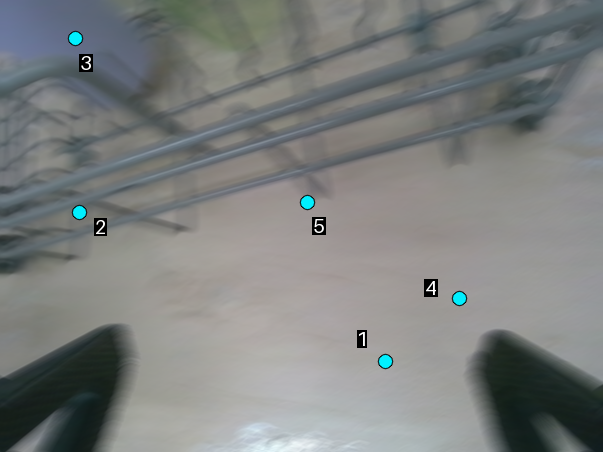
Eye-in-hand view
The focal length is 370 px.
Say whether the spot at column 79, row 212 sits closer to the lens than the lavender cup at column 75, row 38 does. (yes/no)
No.
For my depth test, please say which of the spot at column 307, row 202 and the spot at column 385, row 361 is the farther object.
It's the spot at column 307, row 202.
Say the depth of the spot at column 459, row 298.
Its depth is about 24.2 centimetres.
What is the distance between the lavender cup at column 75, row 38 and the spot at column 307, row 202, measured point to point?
They're about 20.5 centimetres apart.
